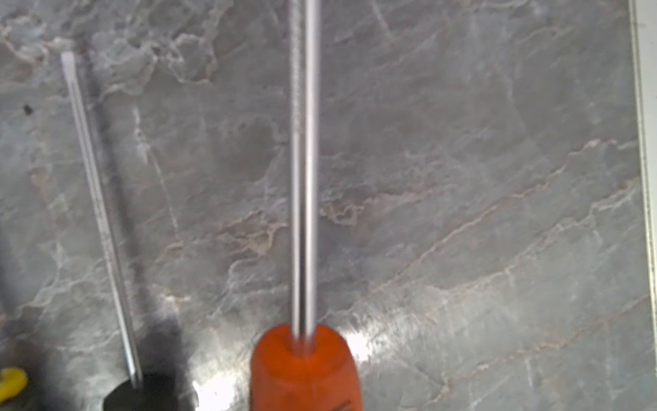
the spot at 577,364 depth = 134 mm
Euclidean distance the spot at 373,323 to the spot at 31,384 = 94 mm
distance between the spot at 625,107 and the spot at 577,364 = 70 mm
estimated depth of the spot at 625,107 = 118 mm
